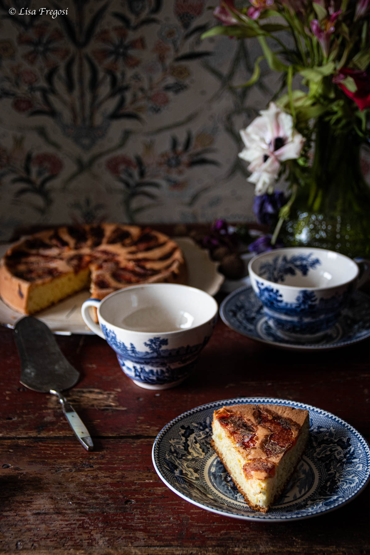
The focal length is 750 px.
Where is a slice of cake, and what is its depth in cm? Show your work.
Location: (260, 448)
Edge pixels: (259, 404), (261, 511)
Apparent size = √((261 − 259)² + (511 − 404)²) = 107 px
Physical size ≈ 7.3 cm
Depth = focal length × physical size / apparent size = 750 × 7.3 / 107 = 51.2 cm
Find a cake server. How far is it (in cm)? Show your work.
Location: (48, 369)
Edge pixels: (22, 319), (90, 450)
Apparent size = √((90 − 22)² + (450 − 319)²) = 148 px
Physical size ≈ 12.7 cm
Depth = focal length × physical size / apparent size = 750 × 12.7 / 148 = 64.4 cm
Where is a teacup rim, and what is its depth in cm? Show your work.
Location: (152, 332)
Edge pixels: (96, 311), (217, 308)
Apparent size = √((217 − 96)² + (311 − 308)²) = 121 px
Physical size ≈ 9.4 cm
Depth = focal length × physical size / apparent size = 750 × 9.4 / 121 = 58.3 cm
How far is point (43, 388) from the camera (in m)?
0.62
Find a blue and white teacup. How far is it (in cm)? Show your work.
Location: (154, 330)
Edge pixels: (85, 322), (210, 336)
Apparent size = √((210 − 85)² + (336 − 322)²) = 126 px
Physical size ≈ 10.4 cm
Depth = focal length × physical size / apparent size = 750 × 10.4 / 126 = 61.9 cm
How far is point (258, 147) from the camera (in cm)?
70.9
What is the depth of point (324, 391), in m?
0.61
